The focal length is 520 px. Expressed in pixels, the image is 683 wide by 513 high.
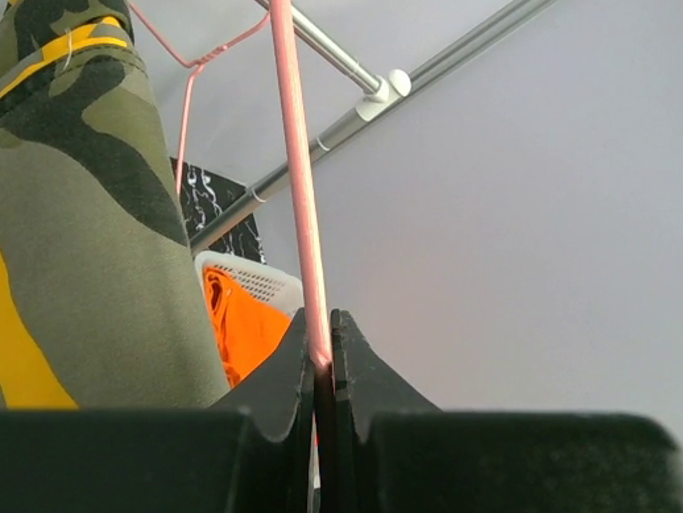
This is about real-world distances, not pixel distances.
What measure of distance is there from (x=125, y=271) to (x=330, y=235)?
2.806 feet

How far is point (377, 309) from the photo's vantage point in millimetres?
939

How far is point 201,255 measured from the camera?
2.449 ft

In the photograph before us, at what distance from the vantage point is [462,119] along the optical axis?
2.996ft

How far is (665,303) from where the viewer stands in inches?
27.64

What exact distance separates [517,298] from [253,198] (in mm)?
440

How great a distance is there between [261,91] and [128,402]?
0.805 meters

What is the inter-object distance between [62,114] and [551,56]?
84.0cm

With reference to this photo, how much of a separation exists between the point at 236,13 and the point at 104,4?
567mm

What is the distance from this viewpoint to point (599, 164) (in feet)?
2.554

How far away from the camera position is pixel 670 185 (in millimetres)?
722

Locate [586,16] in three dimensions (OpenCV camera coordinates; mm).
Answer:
(395, -387, 827)

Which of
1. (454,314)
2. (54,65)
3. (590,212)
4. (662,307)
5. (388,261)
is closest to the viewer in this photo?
(54,65)

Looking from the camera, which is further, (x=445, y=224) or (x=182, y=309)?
(x=445, y=224)

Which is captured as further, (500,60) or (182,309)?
(500,60)

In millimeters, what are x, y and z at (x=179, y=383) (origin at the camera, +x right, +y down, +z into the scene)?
(-51, 40, 161)

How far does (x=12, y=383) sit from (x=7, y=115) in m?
0.108

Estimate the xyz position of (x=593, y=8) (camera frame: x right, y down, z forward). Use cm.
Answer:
(40.6, -39.8, 82.3)

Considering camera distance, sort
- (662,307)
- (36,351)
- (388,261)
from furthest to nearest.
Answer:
(388,261) → (662,307) → (36,351)

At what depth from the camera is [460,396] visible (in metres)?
0.830

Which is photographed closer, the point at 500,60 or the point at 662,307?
the point at 662,307

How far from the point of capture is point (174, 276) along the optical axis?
17.6cm

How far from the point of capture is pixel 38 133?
0.196m
